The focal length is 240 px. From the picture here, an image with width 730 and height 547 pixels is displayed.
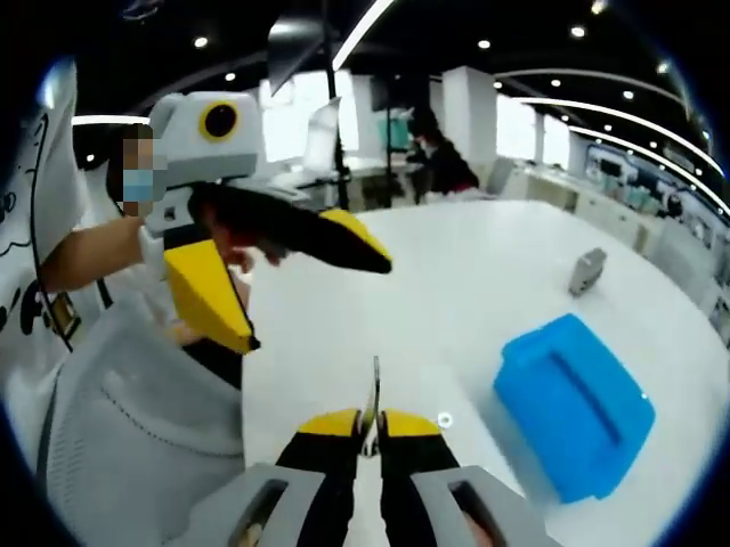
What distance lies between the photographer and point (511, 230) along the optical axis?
1.756 feet

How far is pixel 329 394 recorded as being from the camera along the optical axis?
0.218m

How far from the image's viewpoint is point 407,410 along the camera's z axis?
0.652ft

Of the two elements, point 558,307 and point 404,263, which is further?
point 404,263

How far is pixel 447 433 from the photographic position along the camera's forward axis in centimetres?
17.5

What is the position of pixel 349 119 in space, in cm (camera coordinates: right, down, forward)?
(-29.4, -269.5, 309.4)

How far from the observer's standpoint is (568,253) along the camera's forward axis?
0.427 meters

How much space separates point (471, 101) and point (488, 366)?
3804 millimetres

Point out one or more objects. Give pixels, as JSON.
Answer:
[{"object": "blue container", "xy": [569, 417]}, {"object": "grey adapter", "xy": [587, 271]}]

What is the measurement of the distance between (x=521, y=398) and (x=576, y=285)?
0.278 meters

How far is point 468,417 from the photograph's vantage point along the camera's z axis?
0.603ft

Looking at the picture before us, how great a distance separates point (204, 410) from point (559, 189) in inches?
149.93

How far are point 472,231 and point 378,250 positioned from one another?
488 mm

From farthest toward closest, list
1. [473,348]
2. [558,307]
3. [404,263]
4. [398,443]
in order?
[404,263]
[558,307]
[473,348]
[398,443]

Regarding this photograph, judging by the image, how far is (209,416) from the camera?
18.1cm

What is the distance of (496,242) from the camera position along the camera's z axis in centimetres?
47.9

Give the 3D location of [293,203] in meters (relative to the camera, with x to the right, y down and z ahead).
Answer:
(-0.043, -0.050, 0.129)

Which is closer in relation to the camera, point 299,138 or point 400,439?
point 400,439
